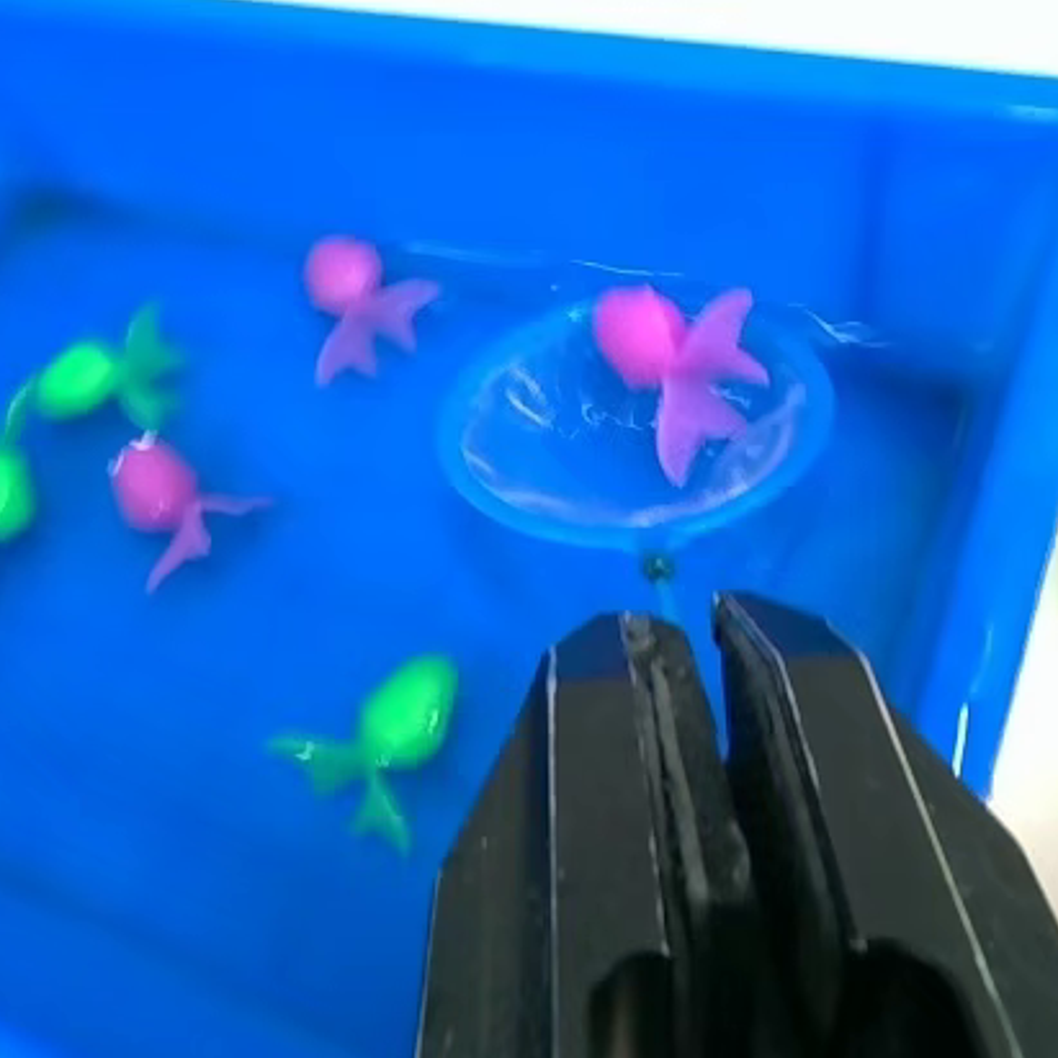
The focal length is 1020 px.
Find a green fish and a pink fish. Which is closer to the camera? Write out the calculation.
Green fish: pixel (408, 711), depth: about 18.2 cm
Pink fish: pixel (343, 263), depth: about 23.2 cm
Comparison: 18.2 < 23.2
Closer to the camera: green fish
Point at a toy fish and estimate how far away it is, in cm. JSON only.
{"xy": [642, 333], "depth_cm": 19.7}
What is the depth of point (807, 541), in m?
0.19
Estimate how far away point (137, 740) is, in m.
0.21
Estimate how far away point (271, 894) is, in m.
0.18
